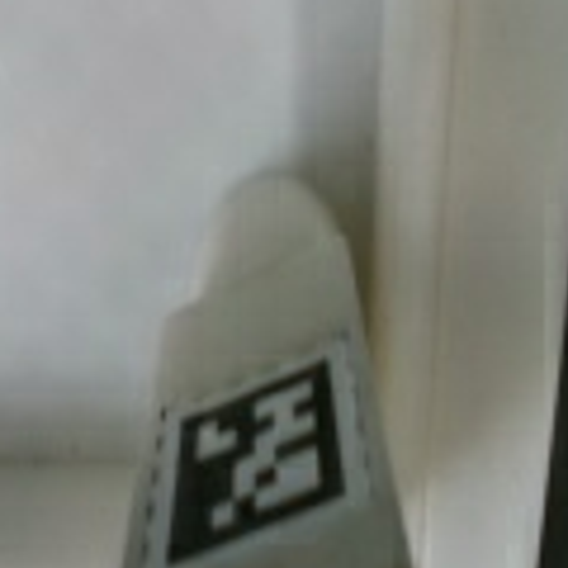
The spot at pixel x=267, y=87 lies at roughly 0.14 meters from the camera.
The spot at pixel x=49, y=149 has a depth from the camera of 0.14 meters.
Between the spot at pixel x=546, y=442 and the spot at pixel x=560, y=466, the more distant from the lens is the spot at pixel x=560, y=466.
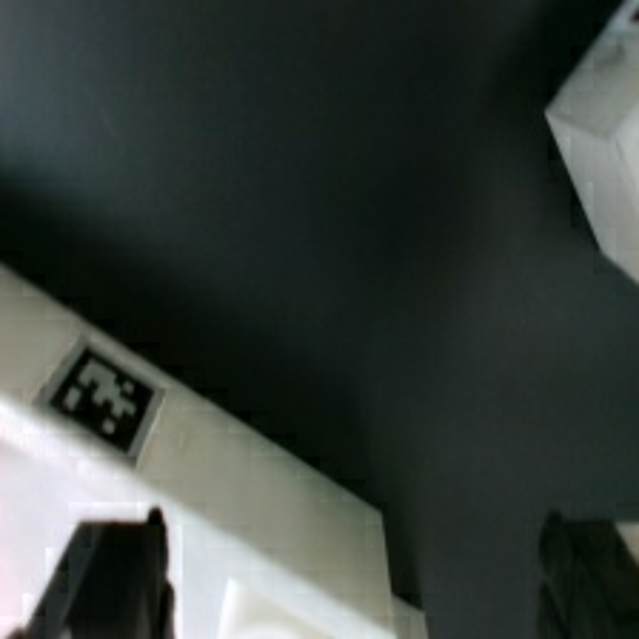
The spot at pixel x=232, y=403 lies at roughly 0.14 meters from the camera.
The spot at pixel x=386, y=326 has a depth from the camera of 0.13 meters.
Between the spot at pixel x=47, y=75 and the spot at pixel x=12, y=560, the more distant from the lens is the spot at pixel x=12, y=560.
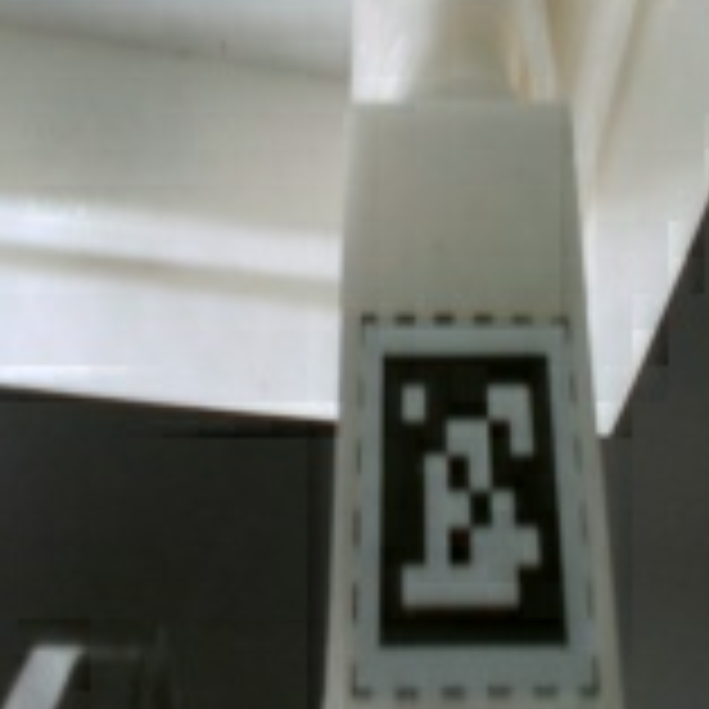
The spot at pixel x=688, y=291 lies at roughly 0.17 meters from the camera.
The spot at pixel x=295, y=20 has a depth from the camera of 0.14 meters.
Between the spot at pixel x=60, y=634 and the spot at pixel x=480, y=56, the more distant from the lens is the spot at pixel x=60, y=634.
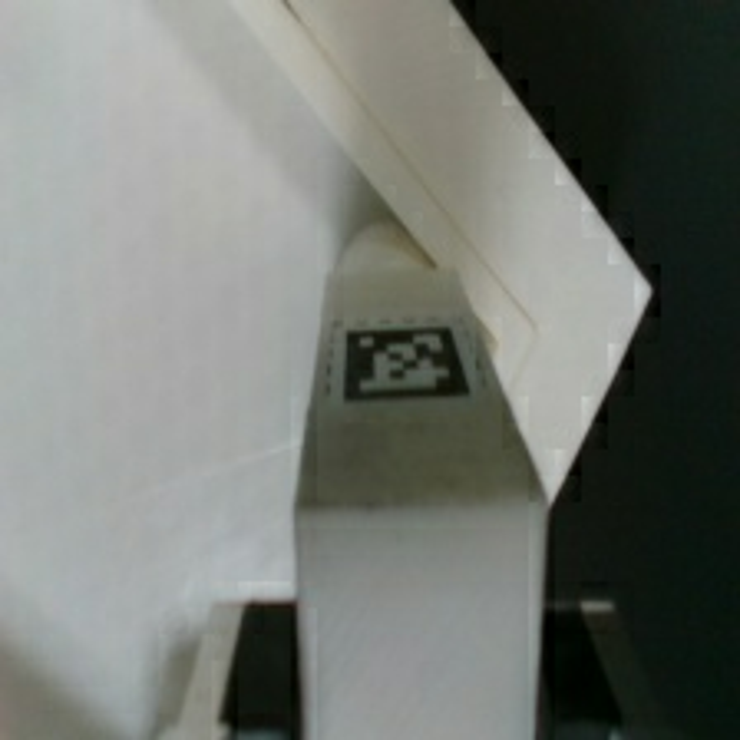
The spot at pixel x=28, y=702 lies at roughly 0.17 meters from the camera.
The spot at pixel x=497, y=137 has a depth from the camera of 0.12 meters.
Between the spot at pixel x=546, y=474 and the spot at pixel x=183, y=450, the more distant from the lens is the spot at pixel x=183, y=450.
